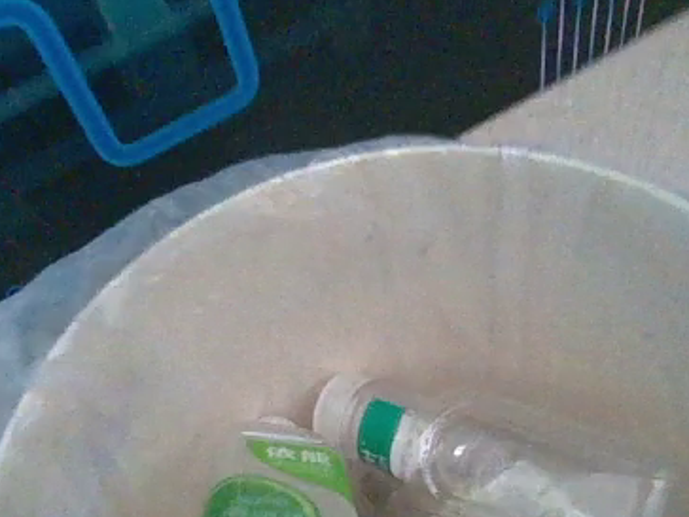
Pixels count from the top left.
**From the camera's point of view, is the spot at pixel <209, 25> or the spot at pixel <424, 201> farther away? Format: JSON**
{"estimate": "spot at pixel <209, 25>"}

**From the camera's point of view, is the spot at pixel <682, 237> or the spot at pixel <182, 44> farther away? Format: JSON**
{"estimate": "spot at pixel <182, 44>"}

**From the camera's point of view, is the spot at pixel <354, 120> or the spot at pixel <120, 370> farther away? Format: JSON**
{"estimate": "spot at pixel <354, 120>"}

